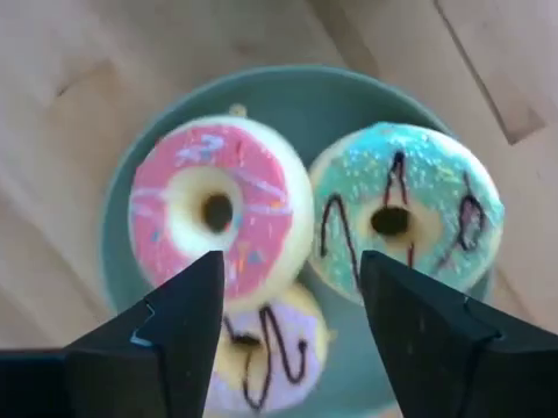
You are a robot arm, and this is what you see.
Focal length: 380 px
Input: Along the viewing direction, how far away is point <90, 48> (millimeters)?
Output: 173
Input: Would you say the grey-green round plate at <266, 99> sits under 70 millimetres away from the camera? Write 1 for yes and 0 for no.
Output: 0
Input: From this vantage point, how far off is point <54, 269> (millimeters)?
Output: 207
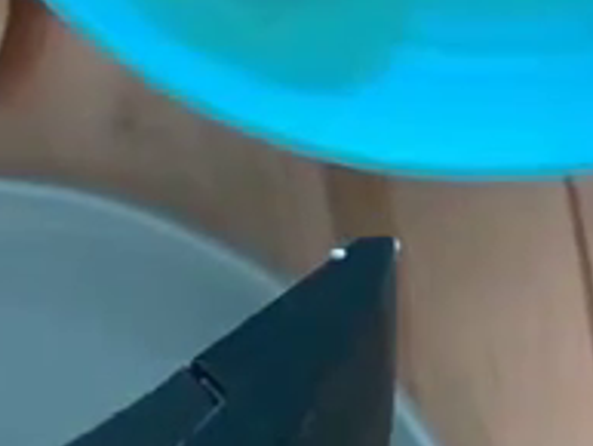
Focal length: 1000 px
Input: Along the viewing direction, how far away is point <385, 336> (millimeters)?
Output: 96
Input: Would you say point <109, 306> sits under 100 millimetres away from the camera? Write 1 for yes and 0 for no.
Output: 0
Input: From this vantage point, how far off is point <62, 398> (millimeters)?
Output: 205
